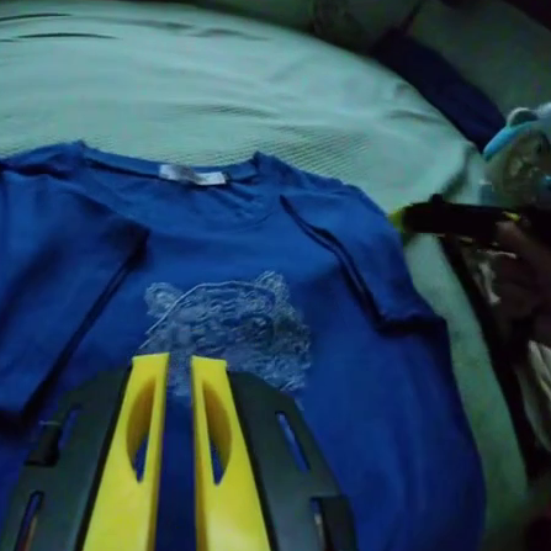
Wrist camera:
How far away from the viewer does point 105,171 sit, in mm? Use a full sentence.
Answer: In camera coordinates, point 105,171 has a depth of 370 millimeters.
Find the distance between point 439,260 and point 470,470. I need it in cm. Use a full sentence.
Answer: The Euclidean distance from point 439,260 to point 470,470 measures 33.8 centimeters.
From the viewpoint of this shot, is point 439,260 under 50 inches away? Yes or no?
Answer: Yes
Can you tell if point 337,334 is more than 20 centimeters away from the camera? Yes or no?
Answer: Yes
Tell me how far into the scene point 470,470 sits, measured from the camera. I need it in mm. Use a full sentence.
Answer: Point 470,470 appears at a camera distance of 351 millimeters.
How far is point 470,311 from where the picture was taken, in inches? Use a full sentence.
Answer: Looking through the camera, point 470,311 is about 21.7 inches away.
